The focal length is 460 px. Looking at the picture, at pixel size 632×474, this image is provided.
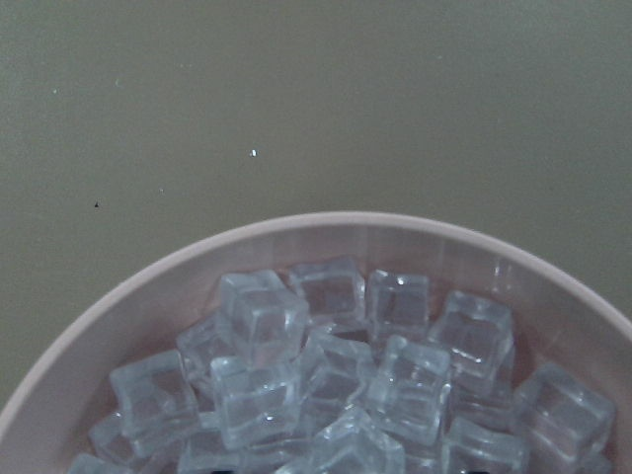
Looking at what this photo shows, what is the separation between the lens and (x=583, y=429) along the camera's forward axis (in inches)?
5.56

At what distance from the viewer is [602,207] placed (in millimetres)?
218

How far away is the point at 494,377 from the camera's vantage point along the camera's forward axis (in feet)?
0.493

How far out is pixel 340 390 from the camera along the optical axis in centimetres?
15.0

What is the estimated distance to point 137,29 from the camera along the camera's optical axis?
0.238 metres

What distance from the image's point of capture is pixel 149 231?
0.224 meters

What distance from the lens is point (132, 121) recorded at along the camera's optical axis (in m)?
0.231

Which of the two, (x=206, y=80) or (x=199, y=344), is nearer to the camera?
(x=199, y=344)

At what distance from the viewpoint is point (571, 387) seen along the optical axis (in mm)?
145

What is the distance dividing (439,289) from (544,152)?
112mm

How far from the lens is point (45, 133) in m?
0.232

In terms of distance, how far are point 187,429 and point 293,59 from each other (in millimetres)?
177

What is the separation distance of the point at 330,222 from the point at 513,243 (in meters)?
0.126

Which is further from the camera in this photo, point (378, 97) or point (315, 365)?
point (378, 97)

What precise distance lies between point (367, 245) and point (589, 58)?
174mm

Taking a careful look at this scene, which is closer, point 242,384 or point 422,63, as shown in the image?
point 242,384

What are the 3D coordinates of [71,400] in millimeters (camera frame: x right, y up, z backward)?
(-72, -47, -134)

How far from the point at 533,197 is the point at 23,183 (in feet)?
0.823

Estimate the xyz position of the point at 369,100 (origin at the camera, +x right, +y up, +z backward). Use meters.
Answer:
(0.026, 0.069, -0.228)

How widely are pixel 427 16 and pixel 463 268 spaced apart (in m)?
0.151

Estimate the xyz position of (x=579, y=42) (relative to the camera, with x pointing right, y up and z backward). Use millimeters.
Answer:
(131, 98, -228)
